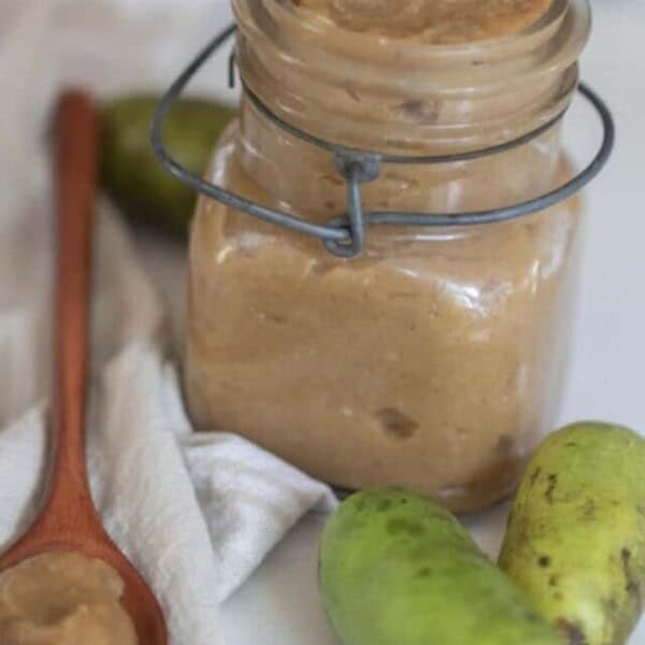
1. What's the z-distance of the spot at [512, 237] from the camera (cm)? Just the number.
49.2
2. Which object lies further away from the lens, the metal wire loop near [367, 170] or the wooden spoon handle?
wooden spoon handle
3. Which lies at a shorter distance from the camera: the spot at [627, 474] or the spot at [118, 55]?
spot at [627, 474]
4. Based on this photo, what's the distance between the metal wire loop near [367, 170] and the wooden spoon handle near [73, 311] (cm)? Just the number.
12.7
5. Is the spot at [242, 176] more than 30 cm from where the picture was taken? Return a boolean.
true
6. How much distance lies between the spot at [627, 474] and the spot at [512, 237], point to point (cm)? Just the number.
6.2
